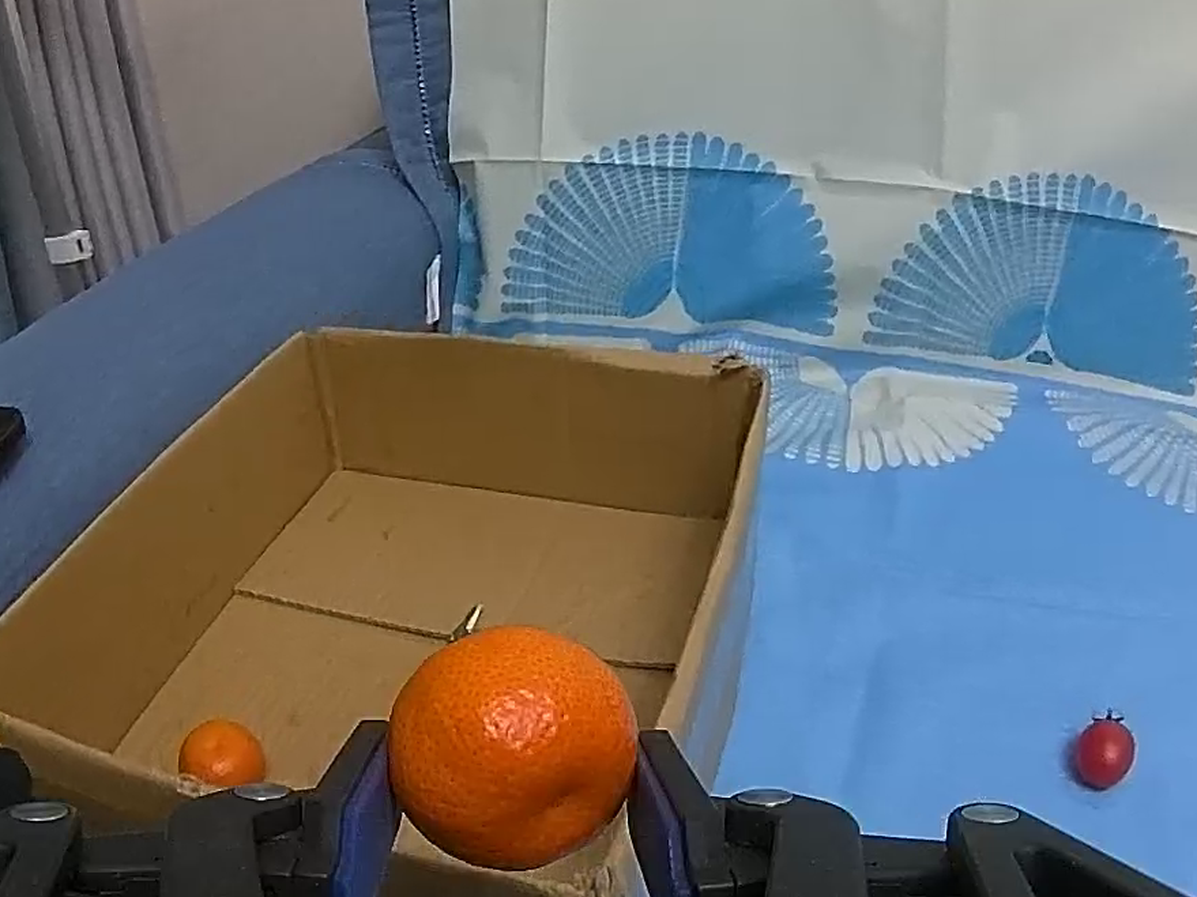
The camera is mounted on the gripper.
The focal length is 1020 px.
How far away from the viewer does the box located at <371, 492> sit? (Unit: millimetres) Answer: 640 millimetres.
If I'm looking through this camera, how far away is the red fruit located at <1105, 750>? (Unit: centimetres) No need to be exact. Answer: 42 centimetres.
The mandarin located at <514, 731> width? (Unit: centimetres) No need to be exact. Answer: 3 centimetres.
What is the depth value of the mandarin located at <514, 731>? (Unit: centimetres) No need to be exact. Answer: 12 centimetres.
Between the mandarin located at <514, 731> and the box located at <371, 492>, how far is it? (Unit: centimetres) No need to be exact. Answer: 52 centimetres.
